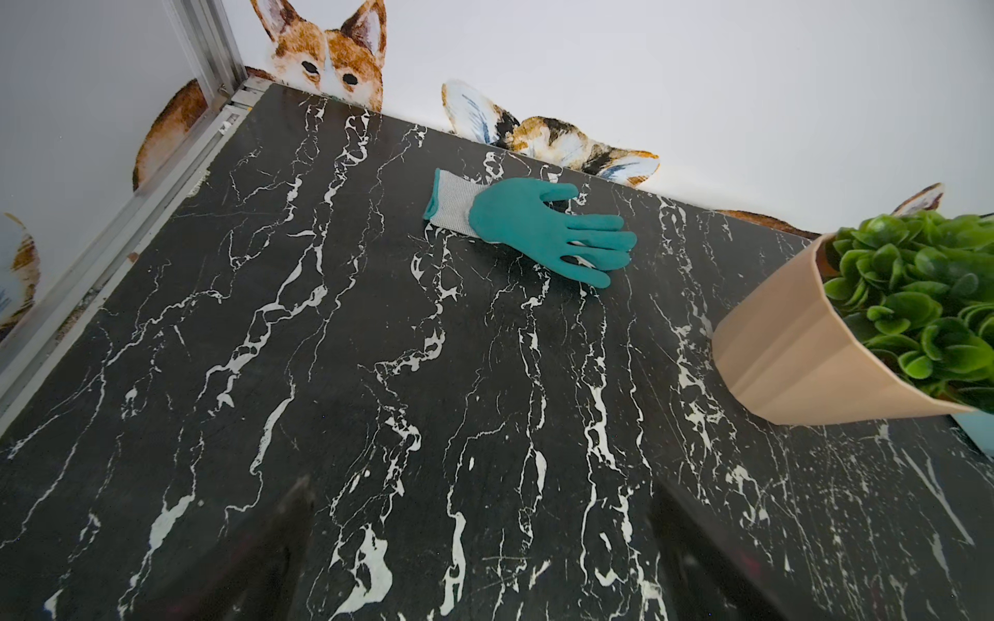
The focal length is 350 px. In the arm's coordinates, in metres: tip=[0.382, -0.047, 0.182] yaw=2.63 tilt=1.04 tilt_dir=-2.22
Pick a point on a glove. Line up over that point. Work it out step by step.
Glove: at (537, 231)
Where the gripper would land: (428, 521)
Offset right in the picture ≈ 0.085 m
Offset up in the picture ≈ 0.238 m
Picture right, in the arm's axes = (cos(yaw), sin(yaw)) = (cos(2.63), sin(2.63)) = (-0.872, 0.490)
Picture up, in the arm's axes = (-sin(yaw), cos(yaw)) = (-0.490, -0.872)
Move = offset right * picture right + offset up * picture up = 0.085 * (-0.872, 0.490) + 0.238 * (-0.490, -0.872) = (-0.191, -0.166) m
Goal = tip + move = (0.382, -0.047) + (-0.191, -0.166) = (0.191, -0.213) m
Distance to move = sqrt((-0.191)^2 + (-0.166)^2) = 0.253 m
Already lined up (within 0.02 m)? 0.253 >= 0.02, so no
